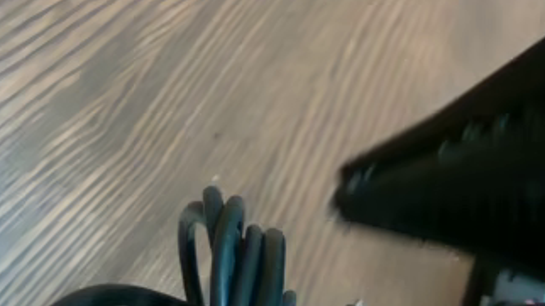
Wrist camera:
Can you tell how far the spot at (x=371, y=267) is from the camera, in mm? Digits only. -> 369
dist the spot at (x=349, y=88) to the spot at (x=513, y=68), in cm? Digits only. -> 26.2
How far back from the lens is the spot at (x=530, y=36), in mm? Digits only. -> 687
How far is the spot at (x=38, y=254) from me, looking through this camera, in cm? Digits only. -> 22.6
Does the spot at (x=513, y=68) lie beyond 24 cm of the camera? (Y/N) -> N
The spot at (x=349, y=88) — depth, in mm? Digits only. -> 409
